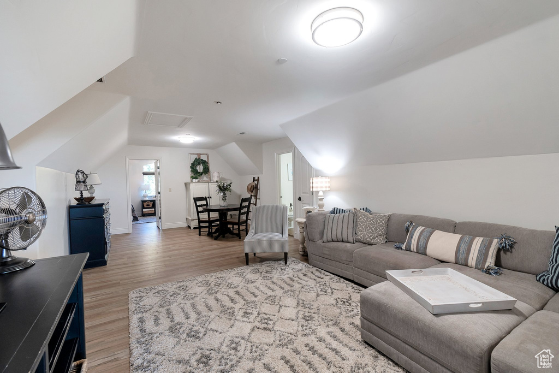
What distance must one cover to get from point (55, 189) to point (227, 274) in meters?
2.50

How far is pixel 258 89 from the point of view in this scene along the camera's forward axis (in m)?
2.96

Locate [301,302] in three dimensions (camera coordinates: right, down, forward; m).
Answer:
(0.24, 1.24, 2.67)

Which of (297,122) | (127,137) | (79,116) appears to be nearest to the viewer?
(79,116)

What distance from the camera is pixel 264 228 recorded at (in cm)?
429

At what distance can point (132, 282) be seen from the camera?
3363 millimetres

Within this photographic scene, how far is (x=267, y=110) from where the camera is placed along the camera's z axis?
3.81 m

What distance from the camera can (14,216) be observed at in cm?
134

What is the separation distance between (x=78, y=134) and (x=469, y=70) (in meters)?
4.03

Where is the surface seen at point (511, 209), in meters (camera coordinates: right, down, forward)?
(2.37, 0.24, 2.54)

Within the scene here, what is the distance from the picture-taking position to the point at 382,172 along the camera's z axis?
3832 mm

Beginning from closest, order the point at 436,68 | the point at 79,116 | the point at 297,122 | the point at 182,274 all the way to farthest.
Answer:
the point at 436,68 → the point at 79,116 → the point at 182,274 → the point at 297,122

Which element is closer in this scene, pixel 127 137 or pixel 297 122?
pixel 297 122

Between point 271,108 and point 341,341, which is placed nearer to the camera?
point 341,341

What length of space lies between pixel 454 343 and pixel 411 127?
2325 millimetres

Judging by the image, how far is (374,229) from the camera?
10.9 feet

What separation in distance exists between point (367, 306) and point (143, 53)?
8.91 feet

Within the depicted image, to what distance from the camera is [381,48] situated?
206cm

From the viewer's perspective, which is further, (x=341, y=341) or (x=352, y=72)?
(x=352, y=72)

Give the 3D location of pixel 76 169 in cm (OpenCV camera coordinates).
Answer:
(-362, -31, 445)

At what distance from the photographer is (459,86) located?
232cm

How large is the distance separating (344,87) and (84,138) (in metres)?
3.36

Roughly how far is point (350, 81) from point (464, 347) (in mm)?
2456
